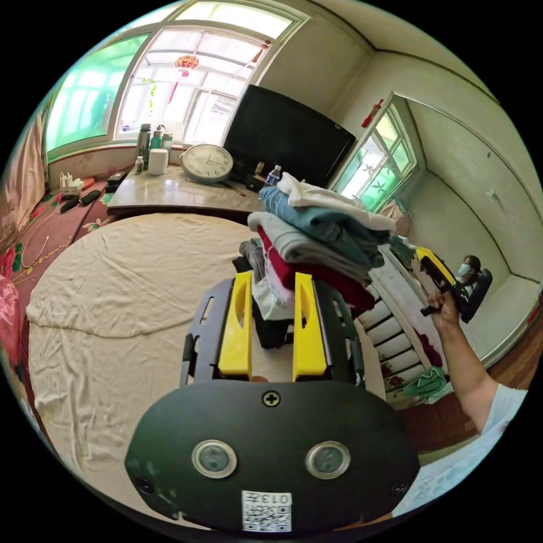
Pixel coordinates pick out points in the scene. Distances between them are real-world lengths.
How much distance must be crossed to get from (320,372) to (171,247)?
0.522 metres

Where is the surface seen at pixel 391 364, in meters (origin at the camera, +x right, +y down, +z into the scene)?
(0.896, 0.669, 0.907)

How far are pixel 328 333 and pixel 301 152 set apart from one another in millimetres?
1347

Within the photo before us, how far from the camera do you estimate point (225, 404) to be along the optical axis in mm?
43

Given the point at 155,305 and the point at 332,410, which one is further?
the point at 155,305

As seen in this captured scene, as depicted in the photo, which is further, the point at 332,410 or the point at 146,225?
the point at 146,225

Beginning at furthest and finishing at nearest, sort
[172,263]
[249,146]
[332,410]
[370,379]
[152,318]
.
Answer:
1. [249,146]
2. [370,379]
3. [172,263]
4. [152,318]
5. [332,410]

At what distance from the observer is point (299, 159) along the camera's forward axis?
1036 mm

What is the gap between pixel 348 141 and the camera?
918mm

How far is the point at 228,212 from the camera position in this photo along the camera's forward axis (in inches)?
27.69

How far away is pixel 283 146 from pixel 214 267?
107.5 centimetres

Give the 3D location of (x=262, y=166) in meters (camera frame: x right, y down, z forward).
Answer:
(-0.089, -0.832, 1.039)

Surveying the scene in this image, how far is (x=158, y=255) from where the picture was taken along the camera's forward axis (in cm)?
39.5

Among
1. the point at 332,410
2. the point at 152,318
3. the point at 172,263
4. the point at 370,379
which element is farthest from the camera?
the point at 370,379

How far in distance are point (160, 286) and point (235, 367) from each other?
385mm

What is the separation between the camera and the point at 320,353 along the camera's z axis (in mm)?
68

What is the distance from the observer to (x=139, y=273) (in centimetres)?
33.2

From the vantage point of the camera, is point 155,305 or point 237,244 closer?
point 155,305

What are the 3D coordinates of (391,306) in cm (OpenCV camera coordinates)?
(81.8, 20.8, 93.0)

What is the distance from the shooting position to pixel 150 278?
13.37 inches

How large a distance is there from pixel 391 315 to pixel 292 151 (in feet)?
4.572

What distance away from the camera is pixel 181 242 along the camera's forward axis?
46.7cm

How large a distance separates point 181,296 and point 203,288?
6.3 cm
